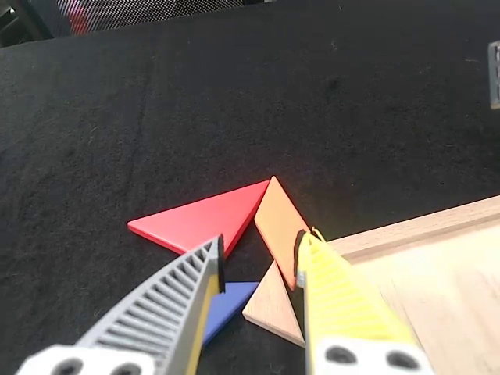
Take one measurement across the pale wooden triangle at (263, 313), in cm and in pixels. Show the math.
Physical size: about 2.3 cm
Edge pixels: (247, 319), (290, 304)
Size in the image = sqrt((290 - 247)^2 + (319 - 304)^2) = 46 px
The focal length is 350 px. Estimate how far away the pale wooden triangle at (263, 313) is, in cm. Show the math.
Depth = focal length * physical size / size in the image = 350 * 2.3 / 46 = 17.5 cm
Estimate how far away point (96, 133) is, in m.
0.288
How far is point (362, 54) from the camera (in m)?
0.310
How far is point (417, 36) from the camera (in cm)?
31.6
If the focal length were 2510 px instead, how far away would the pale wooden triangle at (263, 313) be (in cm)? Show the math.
Depth = focal length * physical size / size in the image = 2510 * 2.3 / 46 = 125.5 cm
